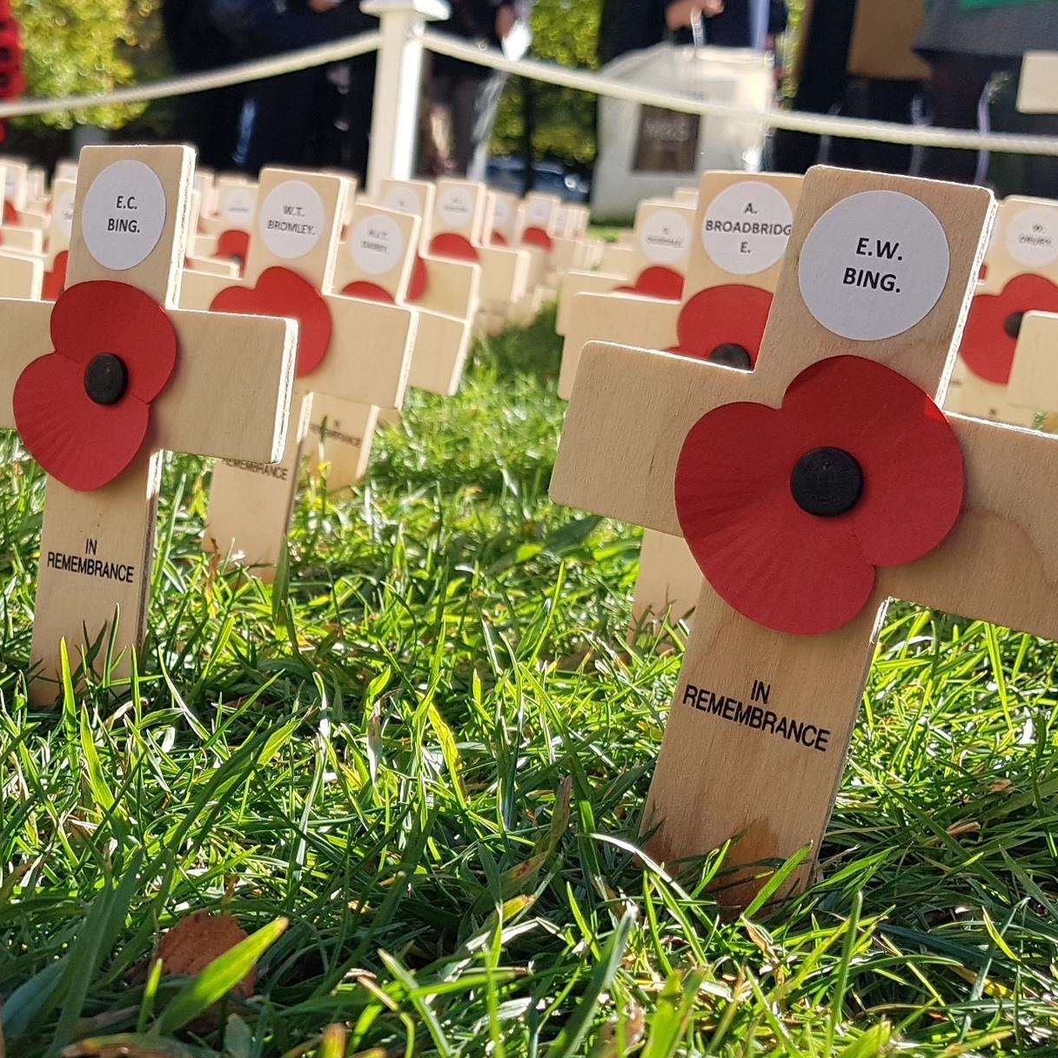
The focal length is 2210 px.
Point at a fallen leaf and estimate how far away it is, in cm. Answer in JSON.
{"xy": [203, 947], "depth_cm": 35.7}
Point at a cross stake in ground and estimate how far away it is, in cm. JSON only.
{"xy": [832, 508], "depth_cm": 38.2}
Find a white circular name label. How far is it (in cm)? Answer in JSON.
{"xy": [874, 264], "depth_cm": 38.1}
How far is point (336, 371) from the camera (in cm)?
55.5
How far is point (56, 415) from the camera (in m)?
0.464
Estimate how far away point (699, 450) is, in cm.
39.4
